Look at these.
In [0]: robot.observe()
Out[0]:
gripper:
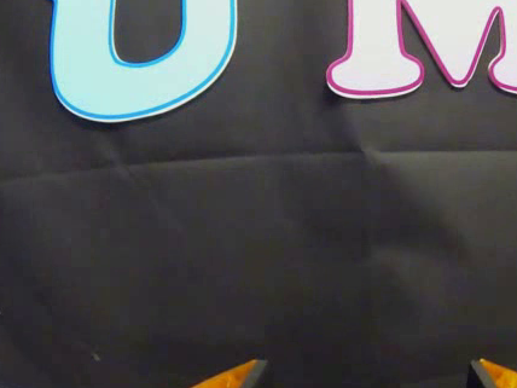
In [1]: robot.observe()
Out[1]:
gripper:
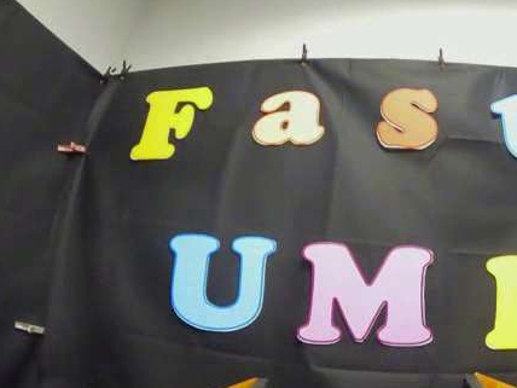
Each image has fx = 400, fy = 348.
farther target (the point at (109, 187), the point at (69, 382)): The point at (109, 187).
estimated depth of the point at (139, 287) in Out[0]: 0.523 m.
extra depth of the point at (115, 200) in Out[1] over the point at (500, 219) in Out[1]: 0.371 m.
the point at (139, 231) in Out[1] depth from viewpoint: 1.245 m.
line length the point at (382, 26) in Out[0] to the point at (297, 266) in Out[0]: 0.348 m.
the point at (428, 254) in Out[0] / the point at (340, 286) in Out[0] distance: 0.120 m.
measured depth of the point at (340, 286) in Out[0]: 0.476 m.
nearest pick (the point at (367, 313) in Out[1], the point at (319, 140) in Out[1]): The point at (367, 313) in Out[1].
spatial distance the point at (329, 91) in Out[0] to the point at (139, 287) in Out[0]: 0.382 m.
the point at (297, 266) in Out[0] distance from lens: 0.480 m.
